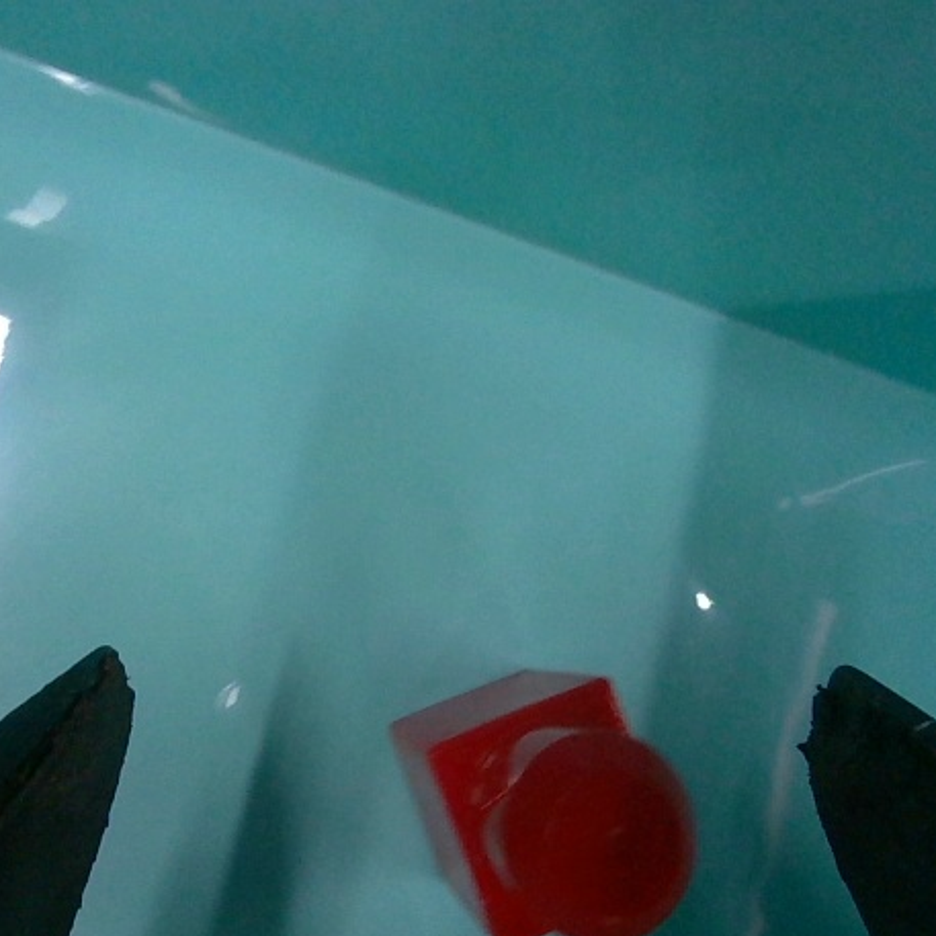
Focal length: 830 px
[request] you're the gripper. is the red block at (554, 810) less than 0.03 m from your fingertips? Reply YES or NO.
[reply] YES.
